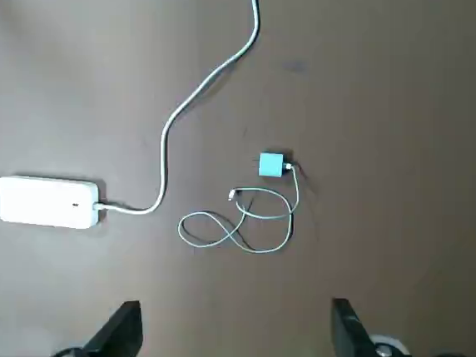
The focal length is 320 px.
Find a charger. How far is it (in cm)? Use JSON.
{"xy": [273, 166], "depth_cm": 59.1}
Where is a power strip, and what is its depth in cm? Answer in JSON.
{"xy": [47, 203], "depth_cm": 61.2}
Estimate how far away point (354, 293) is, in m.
0.658
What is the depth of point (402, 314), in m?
0.663
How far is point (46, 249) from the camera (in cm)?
65.8
